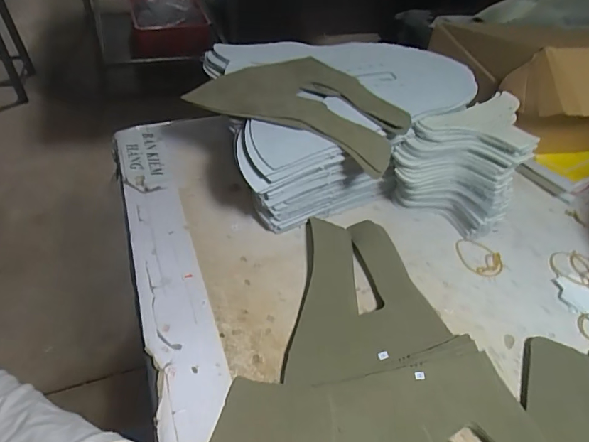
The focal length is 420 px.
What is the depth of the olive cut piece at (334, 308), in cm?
38.7
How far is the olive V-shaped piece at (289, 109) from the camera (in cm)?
40.6
